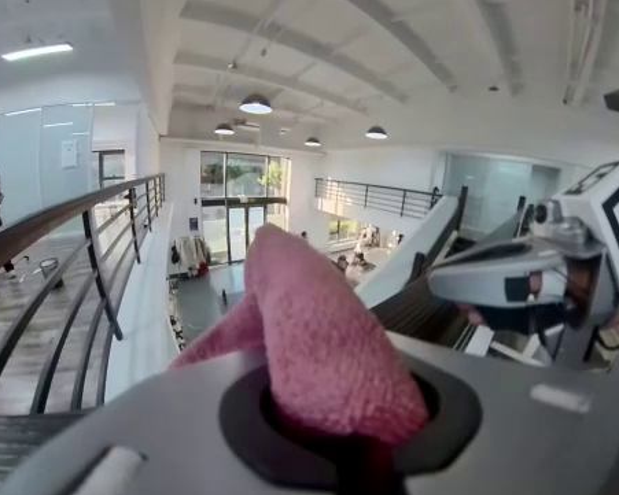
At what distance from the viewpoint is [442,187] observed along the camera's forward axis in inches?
215.02

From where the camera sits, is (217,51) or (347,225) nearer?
(217,51)

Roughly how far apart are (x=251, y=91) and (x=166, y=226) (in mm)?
4078

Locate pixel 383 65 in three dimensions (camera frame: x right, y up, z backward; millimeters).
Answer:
(1465, 3862, -3217)

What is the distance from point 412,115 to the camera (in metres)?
4.483

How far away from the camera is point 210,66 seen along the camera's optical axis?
3177 mm

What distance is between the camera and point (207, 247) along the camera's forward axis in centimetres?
692.5

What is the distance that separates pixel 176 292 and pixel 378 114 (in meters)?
8.219

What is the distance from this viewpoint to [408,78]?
355.9 centimetres

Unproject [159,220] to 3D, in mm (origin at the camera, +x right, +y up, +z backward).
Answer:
(-3054, 499, -3788)

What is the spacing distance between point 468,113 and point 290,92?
15.299ft

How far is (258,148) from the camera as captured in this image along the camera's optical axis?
22.542 ft

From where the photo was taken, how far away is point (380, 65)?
323.0 centimetres

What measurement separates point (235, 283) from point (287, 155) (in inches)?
203.33

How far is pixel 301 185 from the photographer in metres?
8.338

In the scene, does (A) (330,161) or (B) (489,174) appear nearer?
(B) (489,174)

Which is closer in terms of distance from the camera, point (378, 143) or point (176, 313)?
point (176, 313)

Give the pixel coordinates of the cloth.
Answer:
[316, 340]
